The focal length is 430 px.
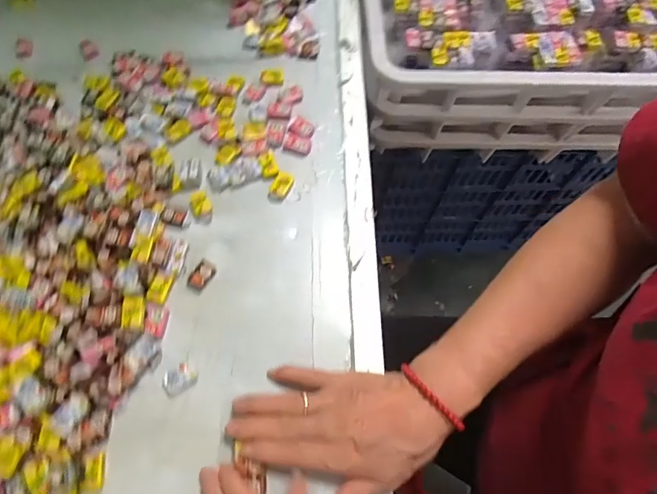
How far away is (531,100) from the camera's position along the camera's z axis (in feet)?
2.142

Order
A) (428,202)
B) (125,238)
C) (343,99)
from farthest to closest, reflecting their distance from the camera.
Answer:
(428,202) > (343,99) > (125,238)

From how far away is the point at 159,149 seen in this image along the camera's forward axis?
43.9cm

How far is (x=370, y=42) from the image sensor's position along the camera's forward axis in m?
0.579

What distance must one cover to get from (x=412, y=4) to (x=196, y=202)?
449mm

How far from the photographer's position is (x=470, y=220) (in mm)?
1062

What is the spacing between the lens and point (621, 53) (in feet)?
2.131

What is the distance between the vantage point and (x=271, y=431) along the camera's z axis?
0.322 m

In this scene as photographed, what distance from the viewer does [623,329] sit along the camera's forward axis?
26.2cm

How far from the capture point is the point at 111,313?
0.351 metres

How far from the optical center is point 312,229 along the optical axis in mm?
414

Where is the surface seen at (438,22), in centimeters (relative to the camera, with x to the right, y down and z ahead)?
(15.1, -31.1, 63.4)

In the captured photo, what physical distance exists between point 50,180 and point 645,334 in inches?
19.06

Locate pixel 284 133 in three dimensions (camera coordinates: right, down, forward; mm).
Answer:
(-49, -120, 468)

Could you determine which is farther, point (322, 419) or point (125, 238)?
point (125, 238)

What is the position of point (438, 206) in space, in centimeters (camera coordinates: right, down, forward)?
(23.9, -8.7, 98.7)

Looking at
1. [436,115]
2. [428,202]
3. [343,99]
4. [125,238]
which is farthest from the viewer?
[428,202]

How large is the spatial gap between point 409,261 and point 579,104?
566mm

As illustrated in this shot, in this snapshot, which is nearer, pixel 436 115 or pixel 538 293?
pixel 538 293

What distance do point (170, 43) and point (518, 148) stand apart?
1.797ft

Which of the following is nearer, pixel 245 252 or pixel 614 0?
pixel 245 252

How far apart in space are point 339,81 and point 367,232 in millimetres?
201

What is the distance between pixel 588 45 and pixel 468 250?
0.603 metres
